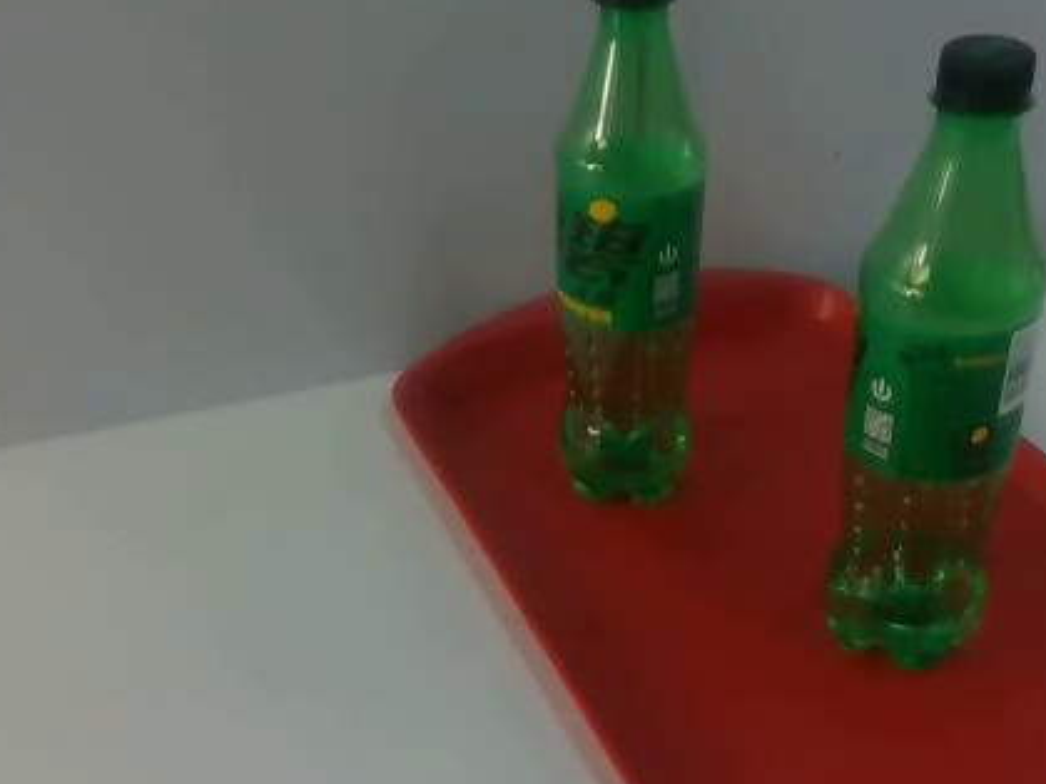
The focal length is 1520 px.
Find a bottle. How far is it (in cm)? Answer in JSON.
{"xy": [952, 272], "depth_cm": 49.6}
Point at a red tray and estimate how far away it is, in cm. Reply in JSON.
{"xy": [760, 740], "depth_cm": 56.6}
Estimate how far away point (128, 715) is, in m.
0.591
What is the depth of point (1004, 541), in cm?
65.5
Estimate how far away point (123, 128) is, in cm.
65.4
